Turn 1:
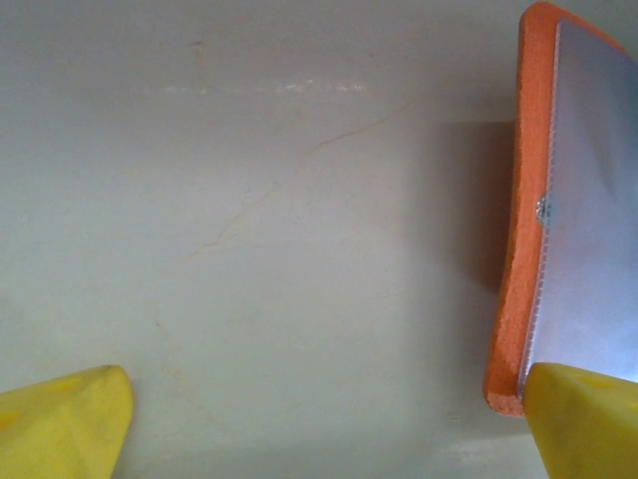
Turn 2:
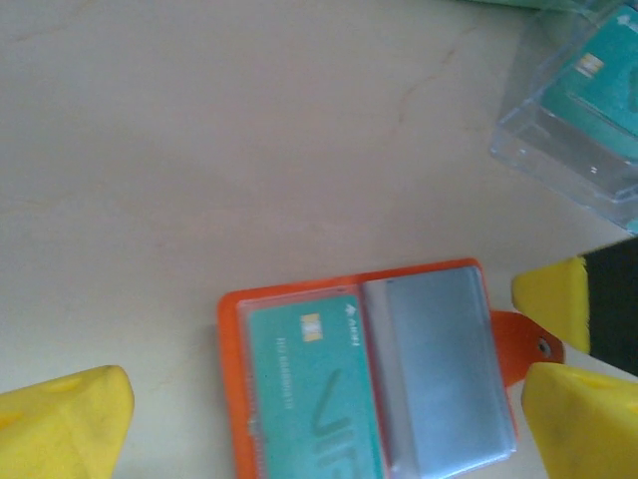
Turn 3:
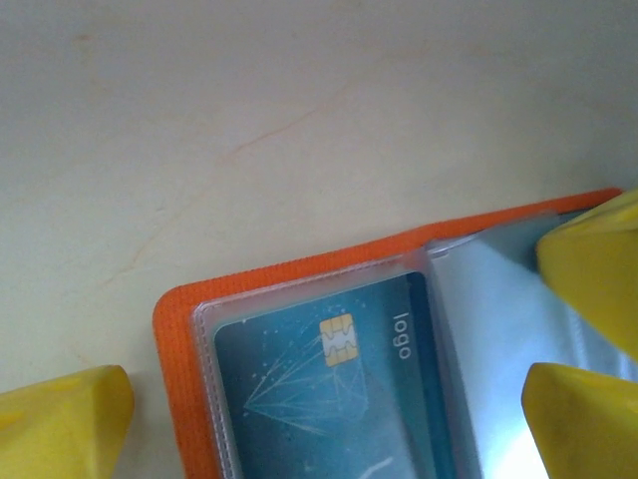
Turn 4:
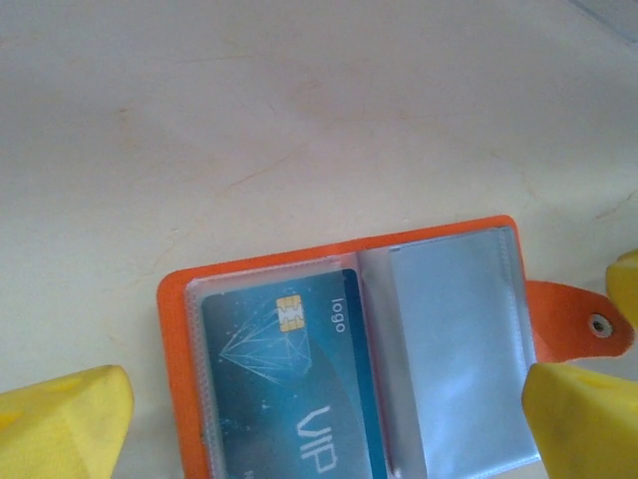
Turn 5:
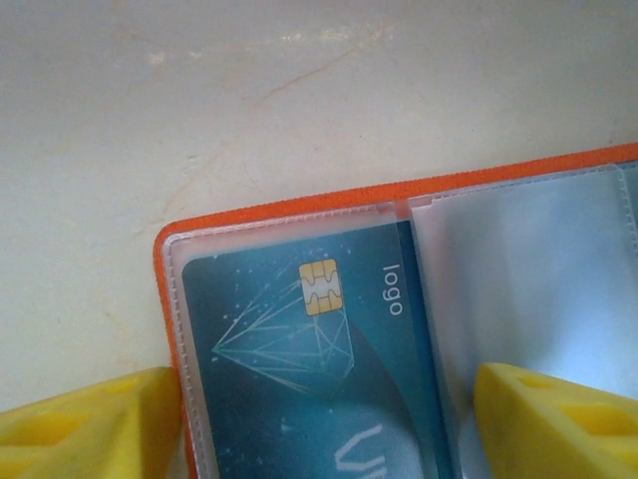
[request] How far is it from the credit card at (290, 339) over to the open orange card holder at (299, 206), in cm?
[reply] 3.0 cm.
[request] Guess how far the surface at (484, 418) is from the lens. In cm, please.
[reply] 8.8 cm.
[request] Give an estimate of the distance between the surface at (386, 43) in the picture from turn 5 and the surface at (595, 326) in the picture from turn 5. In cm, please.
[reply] 8.6 cm.
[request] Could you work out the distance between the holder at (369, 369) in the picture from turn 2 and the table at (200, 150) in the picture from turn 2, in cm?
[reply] 12.6 cm.
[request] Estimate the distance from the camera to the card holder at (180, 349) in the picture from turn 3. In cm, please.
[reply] 9.4 cm.
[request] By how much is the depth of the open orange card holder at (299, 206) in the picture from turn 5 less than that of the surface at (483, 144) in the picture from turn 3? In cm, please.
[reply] 2.6 cm.
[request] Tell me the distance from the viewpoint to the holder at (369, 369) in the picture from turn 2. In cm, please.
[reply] 17.1 cm.
